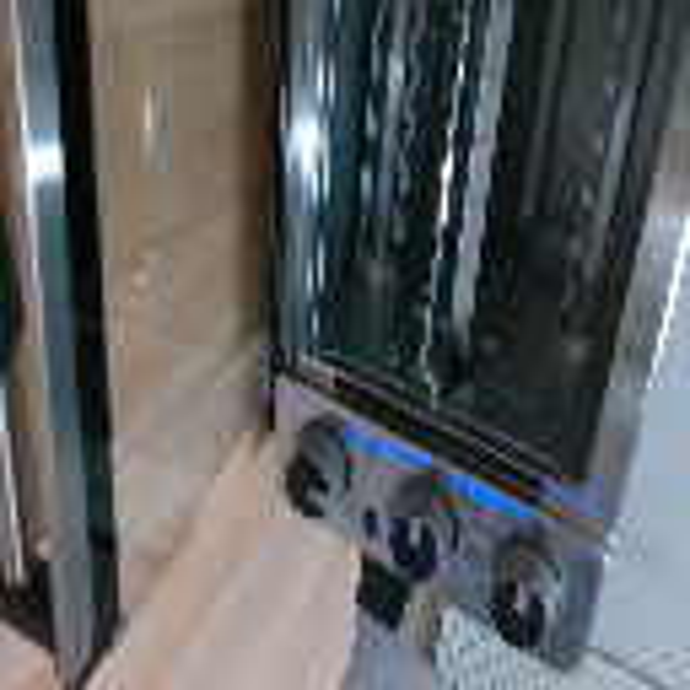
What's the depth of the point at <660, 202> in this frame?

288 millimetres

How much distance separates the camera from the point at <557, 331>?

429 millimetres

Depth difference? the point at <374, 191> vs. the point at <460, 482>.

90 millimetres

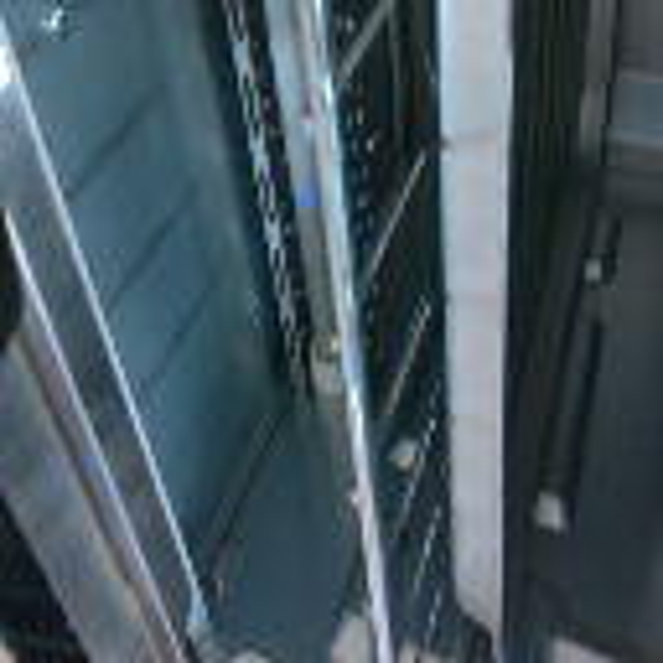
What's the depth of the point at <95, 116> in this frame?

149 millimetres

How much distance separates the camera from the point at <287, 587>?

205 millimetres

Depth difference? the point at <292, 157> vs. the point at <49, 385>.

77 millimetres

